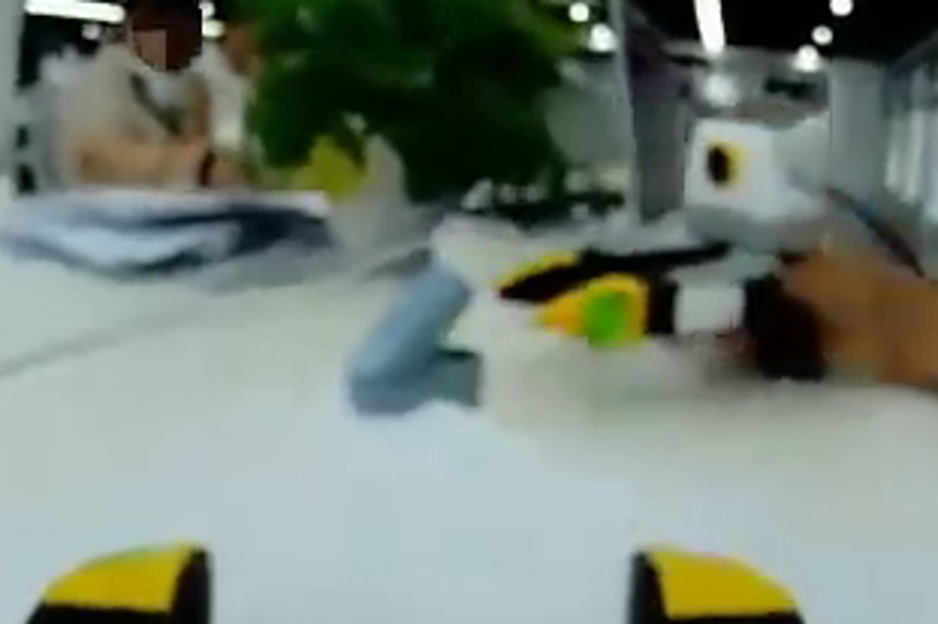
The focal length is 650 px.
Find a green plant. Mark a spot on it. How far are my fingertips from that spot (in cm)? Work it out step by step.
Where the fingertips would meet: at (424, 512), depth: about 12.4 cm
Green plant: at (426, 58), depth: about 45.1 cm
Forward = object depth - fingertip depth = 45.1 - 12.4 = 32.7 cm
Right of the fingertips: about -0.5 cm
Down from the fingertips: about -19.7 cm
Total distance = sqrt(forward^2 + right^2 + down^2) = sqrt(32.7^2 + (-0.5)^2 + (-19.7)^2) = 38.2 cm
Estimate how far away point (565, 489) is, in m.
0.212
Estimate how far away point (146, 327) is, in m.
0.350
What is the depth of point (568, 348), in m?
0.371
